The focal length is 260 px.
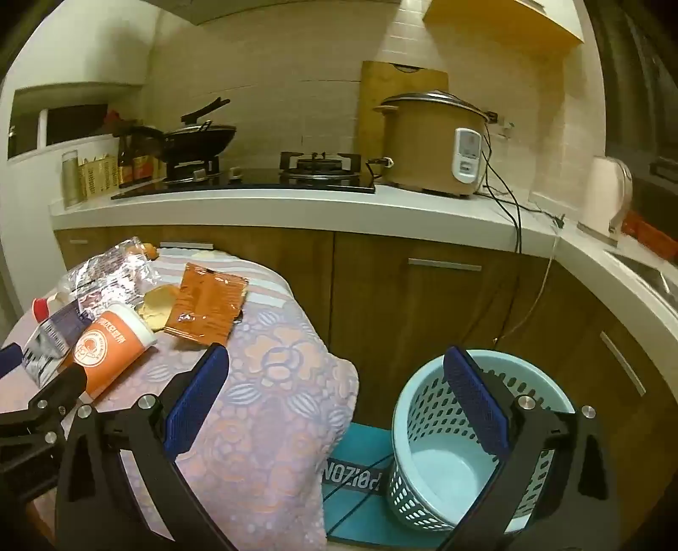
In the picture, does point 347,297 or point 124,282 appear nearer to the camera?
point 124,282

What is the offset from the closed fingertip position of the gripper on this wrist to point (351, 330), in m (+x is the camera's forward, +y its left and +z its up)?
(0.402, -0.025, -0.077)

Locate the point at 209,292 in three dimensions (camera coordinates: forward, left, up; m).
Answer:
(0.279, 0.152, -0.019)

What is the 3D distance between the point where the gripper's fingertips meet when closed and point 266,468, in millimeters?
124

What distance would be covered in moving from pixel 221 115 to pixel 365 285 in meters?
0.93

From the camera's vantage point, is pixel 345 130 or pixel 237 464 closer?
pixel 237 464

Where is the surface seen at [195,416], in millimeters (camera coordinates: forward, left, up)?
(73, 51, -50)

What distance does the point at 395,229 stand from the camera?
40.8 centimetres

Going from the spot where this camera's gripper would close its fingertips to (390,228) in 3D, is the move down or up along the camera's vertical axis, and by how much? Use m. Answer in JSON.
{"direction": "up", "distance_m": 0.113}

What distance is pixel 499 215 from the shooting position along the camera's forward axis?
1.395ft

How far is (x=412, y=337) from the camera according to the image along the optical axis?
0.53 m

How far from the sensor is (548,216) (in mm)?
531

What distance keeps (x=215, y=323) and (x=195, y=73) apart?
1.15 meters

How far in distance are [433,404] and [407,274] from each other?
0.756 ft

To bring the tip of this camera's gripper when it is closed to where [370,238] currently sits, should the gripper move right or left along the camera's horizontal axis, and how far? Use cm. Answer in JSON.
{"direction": "right", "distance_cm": 5.2}

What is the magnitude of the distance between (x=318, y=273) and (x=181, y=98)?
1.06 m

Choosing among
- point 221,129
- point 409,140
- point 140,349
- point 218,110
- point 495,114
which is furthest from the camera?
point 218,110

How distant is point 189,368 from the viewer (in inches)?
8.70

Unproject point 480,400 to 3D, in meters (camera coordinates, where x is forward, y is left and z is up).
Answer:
(0.073, -0.049, -0.043)

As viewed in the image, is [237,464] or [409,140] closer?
[237,464]

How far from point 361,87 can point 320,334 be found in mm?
830

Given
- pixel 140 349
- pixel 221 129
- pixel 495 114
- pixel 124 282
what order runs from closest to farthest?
pixel 140 349 < pixel 124 282 < pixel 221 129 < pixel 495 114

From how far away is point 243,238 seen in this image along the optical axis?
1.488 feet

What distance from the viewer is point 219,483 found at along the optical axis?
0.13m

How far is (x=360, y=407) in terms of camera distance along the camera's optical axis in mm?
651

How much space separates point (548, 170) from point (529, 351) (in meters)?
0.74

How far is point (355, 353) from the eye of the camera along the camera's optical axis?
22.02 inches
